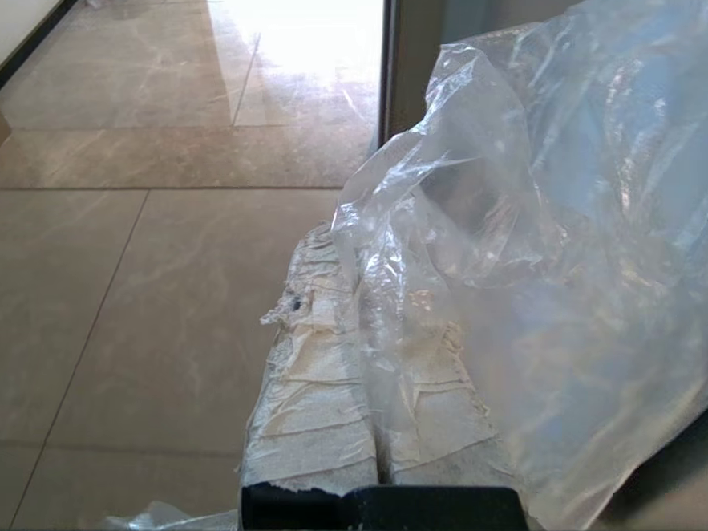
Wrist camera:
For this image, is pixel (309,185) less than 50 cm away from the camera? No.
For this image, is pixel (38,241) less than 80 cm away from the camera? No.
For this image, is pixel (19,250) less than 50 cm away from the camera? No.
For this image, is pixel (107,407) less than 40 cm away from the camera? No.
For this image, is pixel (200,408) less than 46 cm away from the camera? No.
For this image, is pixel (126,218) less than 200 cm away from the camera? Yes.
